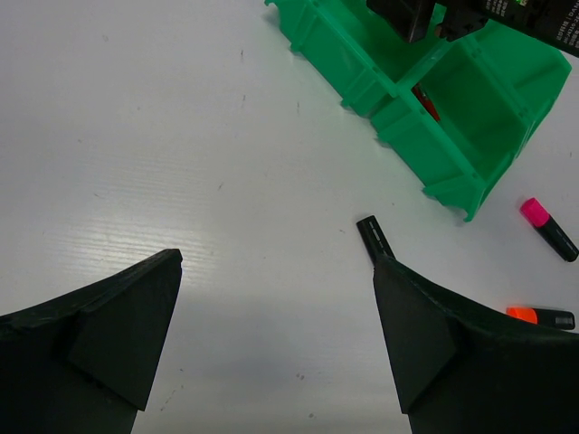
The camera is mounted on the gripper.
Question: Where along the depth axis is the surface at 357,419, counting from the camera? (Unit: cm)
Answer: About 37.2cm

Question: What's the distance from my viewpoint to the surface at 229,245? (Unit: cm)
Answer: About 36.4cm

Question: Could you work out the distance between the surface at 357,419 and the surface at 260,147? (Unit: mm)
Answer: About 309mm

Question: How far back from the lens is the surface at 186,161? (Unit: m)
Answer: About 0.366m

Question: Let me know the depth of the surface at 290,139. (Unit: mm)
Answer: About 405mm

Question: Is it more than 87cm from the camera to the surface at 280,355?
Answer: No

